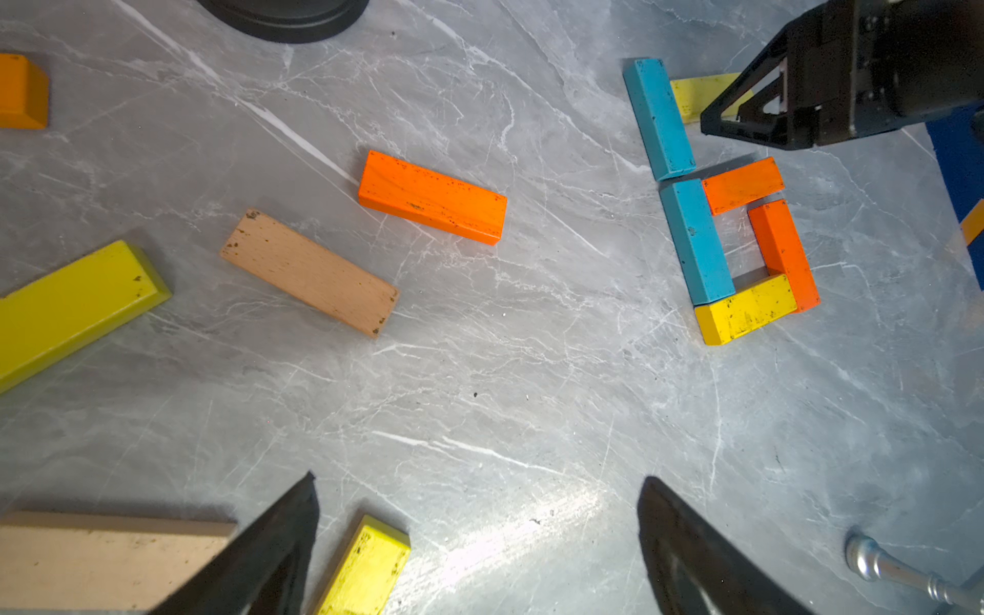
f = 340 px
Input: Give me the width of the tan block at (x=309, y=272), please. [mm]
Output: Probably around 29 millimetres.
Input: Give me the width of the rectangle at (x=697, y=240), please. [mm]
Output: Probably around 34 millimetres.
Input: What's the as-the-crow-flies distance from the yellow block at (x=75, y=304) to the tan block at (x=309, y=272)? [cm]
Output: 9.9 centimetres
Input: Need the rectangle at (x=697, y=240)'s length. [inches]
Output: Around 3.5 inches long.
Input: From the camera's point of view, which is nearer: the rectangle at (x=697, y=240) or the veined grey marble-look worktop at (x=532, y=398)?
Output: The veined grey marble-look worktop, by the look of it.
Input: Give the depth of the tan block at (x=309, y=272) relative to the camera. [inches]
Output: I'd say 7.3 inches.
